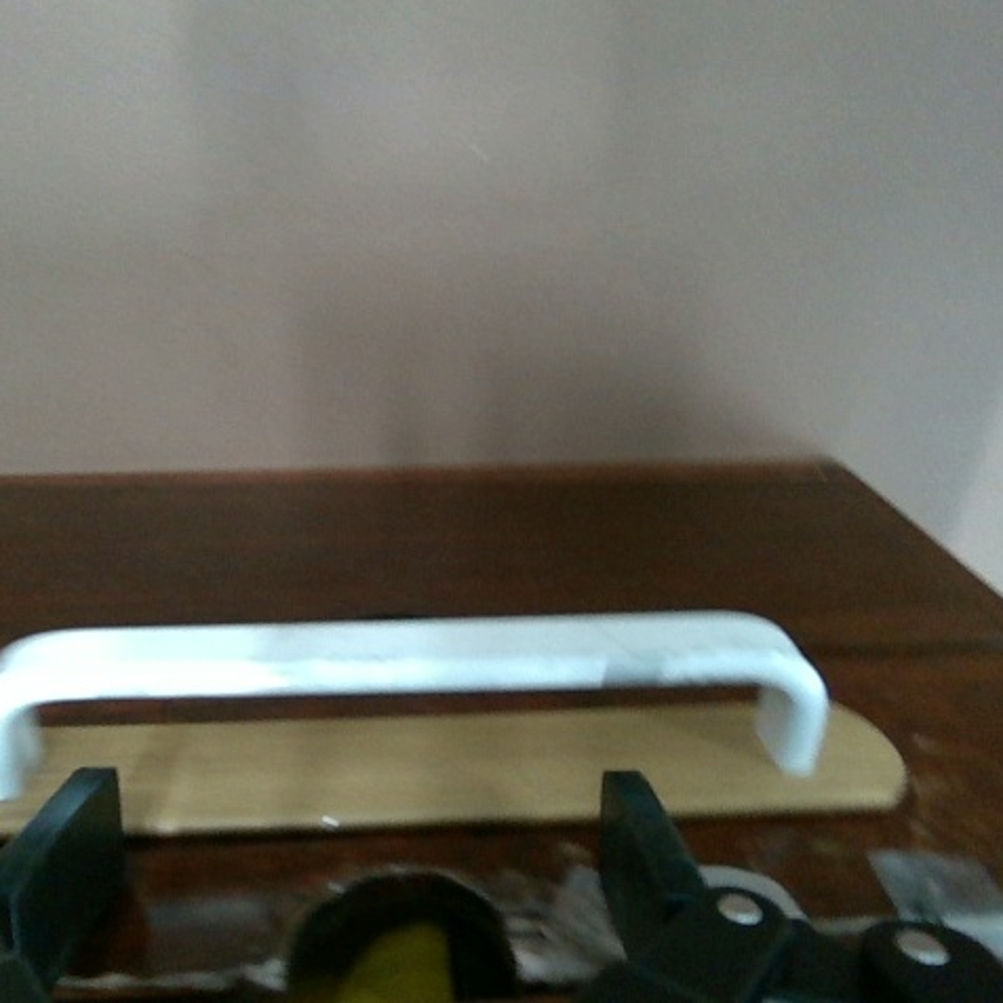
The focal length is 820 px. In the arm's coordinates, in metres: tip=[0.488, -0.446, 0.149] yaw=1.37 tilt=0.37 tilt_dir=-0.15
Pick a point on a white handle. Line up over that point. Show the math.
White handle: at (603, 650)
Spot straight below the gripper: (359, 815)
Error right in the picture ≈ 0.047 m
Error up in the picture ≈ 0.035 m
Picture right, in the arm's axes = (cos(yaw), sin(yaw)) = (cos(1.37), sin(1.37)) = (0.199, 0.980)
Picture up, in the arm's axes = (-sin(yaw), cos(yaw)) = (-0.980, 0.199)
Move = error right * picture right + error up * picture up = 0.047 * (0.199, 0.980) + 0.035 * (-0.980, 0.199) = (-0.025, 0.053) m
New position = tip + move = (0.488, -0.446) + (-0.025, 0.053) = (0.463, -0.393) m
Distance to move = sqrt((-0.025)^2 + 0.053^2) = 0.059 m
Lined up already (within 0.02 m)? 0.059 >= 0.02, so no
